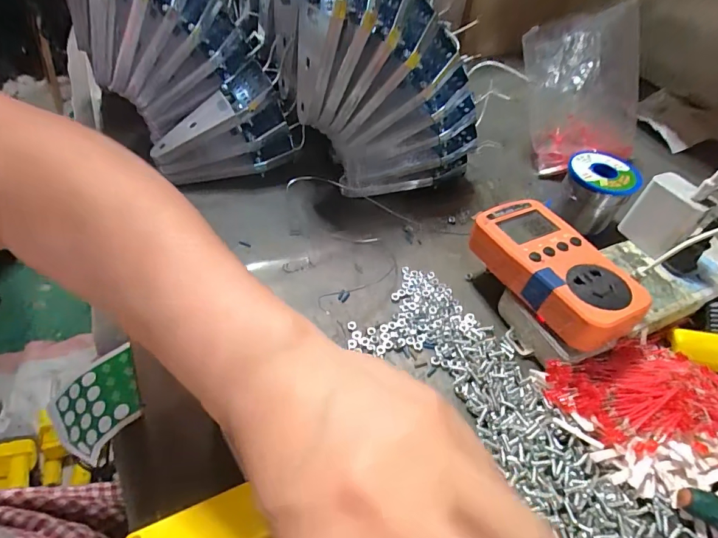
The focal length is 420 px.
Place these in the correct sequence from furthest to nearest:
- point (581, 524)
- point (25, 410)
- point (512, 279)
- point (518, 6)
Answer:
point (25, 410)
point (518, 6)
point (512, 279)
point (581, 524)

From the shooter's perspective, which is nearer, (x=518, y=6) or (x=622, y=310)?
(x=622, y=310)

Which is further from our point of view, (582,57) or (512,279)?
(582,57)

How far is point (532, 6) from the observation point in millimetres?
688

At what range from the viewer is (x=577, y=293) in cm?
28.6

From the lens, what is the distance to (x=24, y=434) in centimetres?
93.2

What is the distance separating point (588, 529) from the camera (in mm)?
245

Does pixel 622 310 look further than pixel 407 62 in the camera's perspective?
No

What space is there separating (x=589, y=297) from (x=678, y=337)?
0.112 meters

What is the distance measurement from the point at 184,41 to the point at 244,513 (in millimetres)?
411

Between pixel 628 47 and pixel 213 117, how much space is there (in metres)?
0.438

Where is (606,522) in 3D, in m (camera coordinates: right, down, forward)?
(0.145, 0.148, 0.247)

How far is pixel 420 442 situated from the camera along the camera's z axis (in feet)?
0.390

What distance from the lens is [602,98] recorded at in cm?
48.3

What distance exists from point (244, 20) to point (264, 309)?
1.508 feet

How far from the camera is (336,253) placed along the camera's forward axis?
1.270 ft

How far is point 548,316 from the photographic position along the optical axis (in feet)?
0.976

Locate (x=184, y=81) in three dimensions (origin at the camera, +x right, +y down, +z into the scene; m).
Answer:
(-0.177, -0.191, 0.430)

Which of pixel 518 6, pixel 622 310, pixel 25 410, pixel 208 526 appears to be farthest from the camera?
pixel 25 410

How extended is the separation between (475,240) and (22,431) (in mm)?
1109

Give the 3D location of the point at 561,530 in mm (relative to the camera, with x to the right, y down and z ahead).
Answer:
(117, 151, 245)

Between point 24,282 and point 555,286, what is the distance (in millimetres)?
1446

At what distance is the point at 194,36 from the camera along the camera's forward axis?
0.411 m
